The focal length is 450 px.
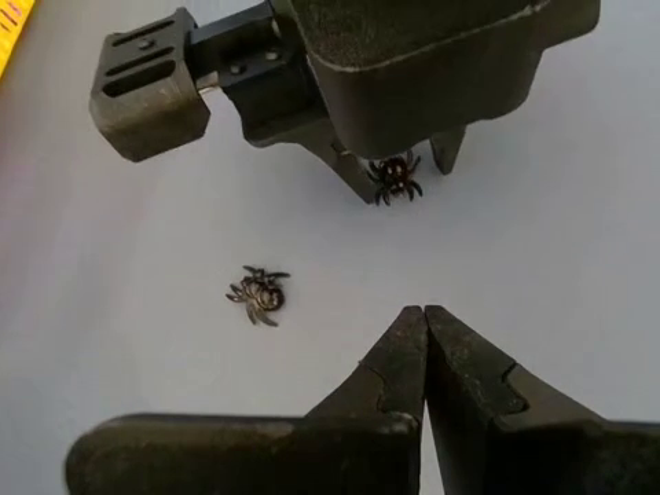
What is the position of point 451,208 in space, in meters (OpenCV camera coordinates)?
(0.058, -0.019, 0.208)

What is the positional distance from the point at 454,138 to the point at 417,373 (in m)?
0.139

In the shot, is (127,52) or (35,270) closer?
(127,52)

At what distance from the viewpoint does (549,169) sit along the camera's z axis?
20.3 cm

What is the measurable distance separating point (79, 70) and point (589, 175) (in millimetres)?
284

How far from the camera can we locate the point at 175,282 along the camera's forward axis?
22.6cm

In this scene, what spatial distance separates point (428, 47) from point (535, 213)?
14.4 centimetres

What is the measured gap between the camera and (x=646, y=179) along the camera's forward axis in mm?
193

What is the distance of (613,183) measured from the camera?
0.640 feet

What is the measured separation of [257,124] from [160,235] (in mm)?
105

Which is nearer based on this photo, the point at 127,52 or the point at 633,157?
the point at 127,52

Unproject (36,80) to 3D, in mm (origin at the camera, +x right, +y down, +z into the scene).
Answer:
(-171, -98, 274)

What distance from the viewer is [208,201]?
233mm

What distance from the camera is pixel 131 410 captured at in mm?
214

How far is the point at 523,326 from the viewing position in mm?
188

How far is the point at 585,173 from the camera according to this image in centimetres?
19.9

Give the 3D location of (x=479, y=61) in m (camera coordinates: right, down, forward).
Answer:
(0.030, -0.037, 0.086)

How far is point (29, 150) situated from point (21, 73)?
53 mm

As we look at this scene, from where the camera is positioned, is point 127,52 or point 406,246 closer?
point 127,52

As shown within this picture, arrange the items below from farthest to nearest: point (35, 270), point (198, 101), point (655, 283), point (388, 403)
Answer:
point (35, 270)
point (655, 283)
point (198, 101)
point (388, 403)

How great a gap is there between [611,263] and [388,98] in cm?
15.4

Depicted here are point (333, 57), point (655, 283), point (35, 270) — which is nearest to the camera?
point (333, 57)

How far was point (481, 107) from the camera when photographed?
10.1cm
